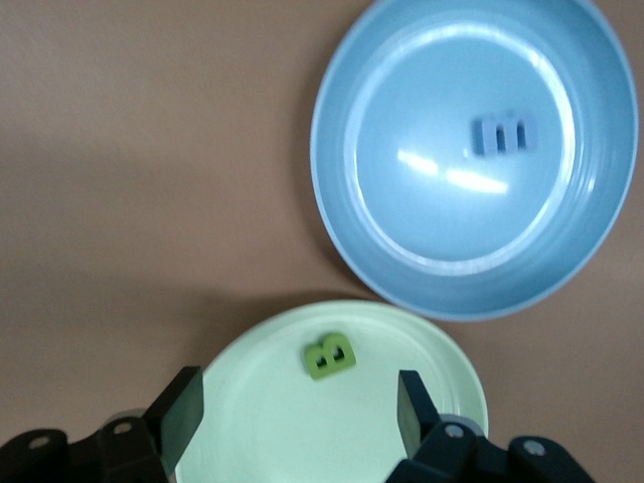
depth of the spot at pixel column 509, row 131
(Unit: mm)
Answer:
235 millimetres.
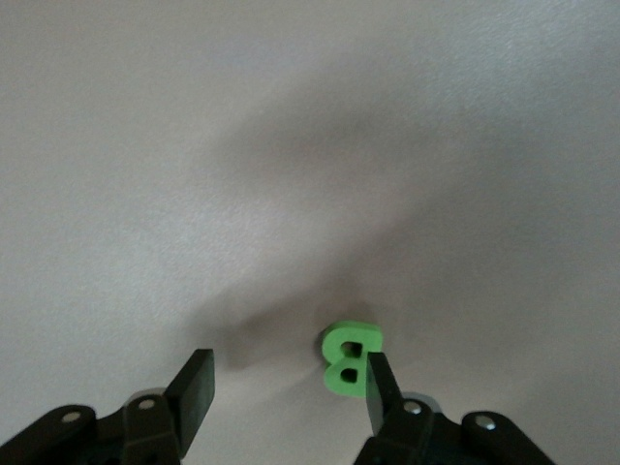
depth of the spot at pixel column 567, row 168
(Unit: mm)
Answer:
156 millimetres.
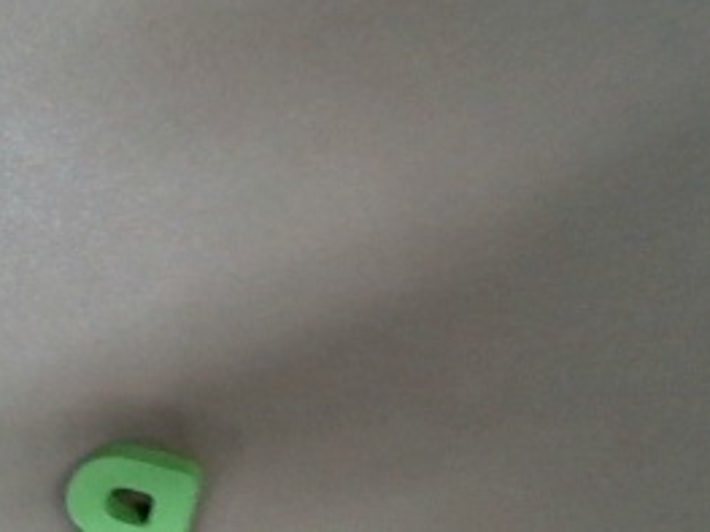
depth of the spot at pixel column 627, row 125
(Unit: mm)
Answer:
210 millimetres.
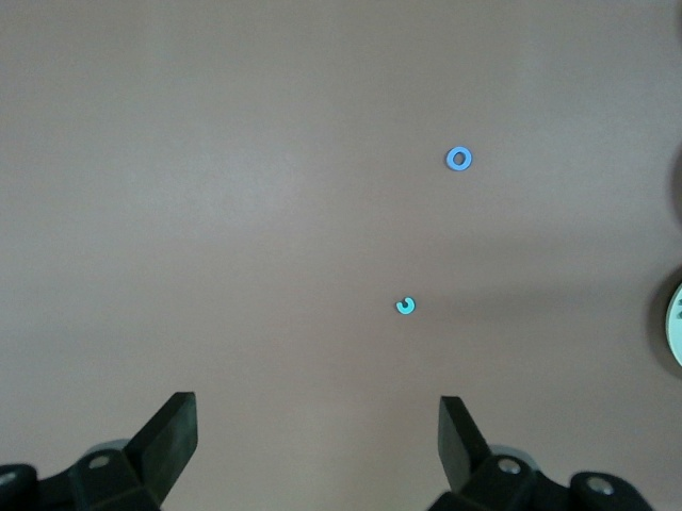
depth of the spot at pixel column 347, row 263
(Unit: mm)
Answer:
607 millimetres.
